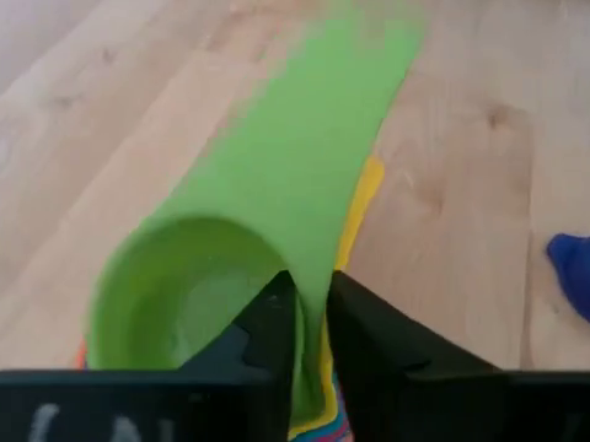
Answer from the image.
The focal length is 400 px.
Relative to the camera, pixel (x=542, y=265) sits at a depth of 211 millimetres.
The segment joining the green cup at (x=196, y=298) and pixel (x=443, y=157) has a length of 182 millimetres.
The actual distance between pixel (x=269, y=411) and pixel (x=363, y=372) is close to 26 millimetres.
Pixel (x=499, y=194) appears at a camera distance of 234 millimetres.
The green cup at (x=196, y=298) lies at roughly 123 millimetres from the camera.
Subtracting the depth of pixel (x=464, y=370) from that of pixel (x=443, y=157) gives 187 millimetres.
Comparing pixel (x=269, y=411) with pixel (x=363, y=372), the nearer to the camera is pixel (x=269, y=411).
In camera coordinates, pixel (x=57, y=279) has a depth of 184 millimetres.
